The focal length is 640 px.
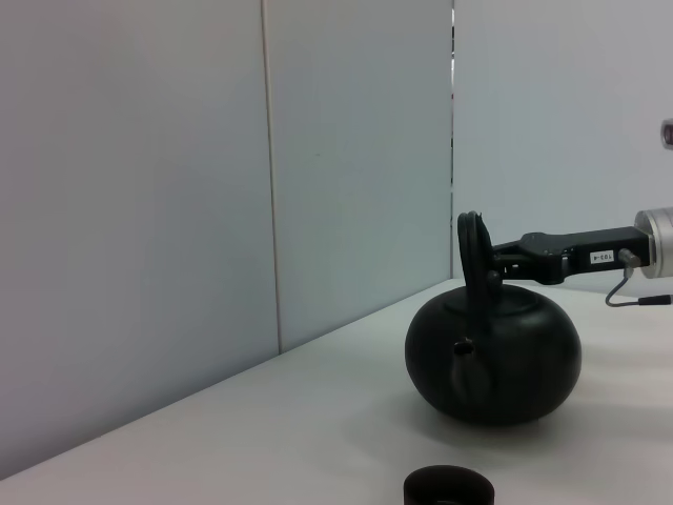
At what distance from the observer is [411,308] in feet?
2.78

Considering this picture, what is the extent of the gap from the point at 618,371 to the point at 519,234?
1.207ft

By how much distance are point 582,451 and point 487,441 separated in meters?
0.07

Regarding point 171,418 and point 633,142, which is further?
point 633,142

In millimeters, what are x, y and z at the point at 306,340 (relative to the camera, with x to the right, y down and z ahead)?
(-26, 98, 730)

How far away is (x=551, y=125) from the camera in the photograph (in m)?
0.89

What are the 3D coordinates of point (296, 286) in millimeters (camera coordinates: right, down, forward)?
(-37, 35, 706)

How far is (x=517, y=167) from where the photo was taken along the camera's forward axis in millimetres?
928

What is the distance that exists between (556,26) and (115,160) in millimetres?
632

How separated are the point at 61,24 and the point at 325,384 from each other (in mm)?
369

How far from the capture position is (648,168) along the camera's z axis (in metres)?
0.83

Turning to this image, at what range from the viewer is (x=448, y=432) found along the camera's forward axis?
0.49 m

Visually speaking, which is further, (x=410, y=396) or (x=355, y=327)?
(x=355, y=327)

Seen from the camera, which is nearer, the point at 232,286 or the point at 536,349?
the point at 536,349

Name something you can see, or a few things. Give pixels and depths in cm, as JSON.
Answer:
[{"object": "teapot", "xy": [494, 359], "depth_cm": 45.1}, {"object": "handle", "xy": [470, 254], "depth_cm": 48.1}]

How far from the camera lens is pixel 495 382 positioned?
44.7 centimetres

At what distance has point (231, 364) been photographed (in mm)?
638

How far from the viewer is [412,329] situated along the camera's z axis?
0.51 metres
